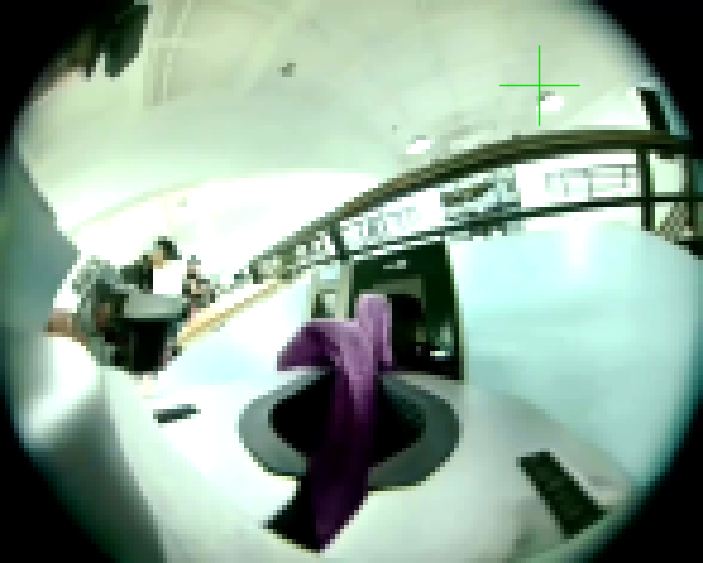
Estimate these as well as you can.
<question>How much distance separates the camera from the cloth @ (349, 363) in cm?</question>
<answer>8.9 cm</answer>
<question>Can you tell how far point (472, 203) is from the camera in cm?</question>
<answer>492.5 cm</answer>
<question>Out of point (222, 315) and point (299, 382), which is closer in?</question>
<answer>Point (299, 382)</answer>
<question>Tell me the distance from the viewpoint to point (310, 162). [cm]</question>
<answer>243.9 cm</answer>
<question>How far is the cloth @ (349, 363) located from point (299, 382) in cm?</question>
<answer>3.0 cm</answer>
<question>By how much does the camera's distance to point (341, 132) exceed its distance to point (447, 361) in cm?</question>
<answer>246.9 cm</answer>
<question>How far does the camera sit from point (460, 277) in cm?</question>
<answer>28.2 cm</answer>
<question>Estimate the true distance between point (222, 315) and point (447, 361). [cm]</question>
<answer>116.8 cm</answer>
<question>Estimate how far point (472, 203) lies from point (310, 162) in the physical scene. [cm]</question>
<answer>565.7 cm</answer>
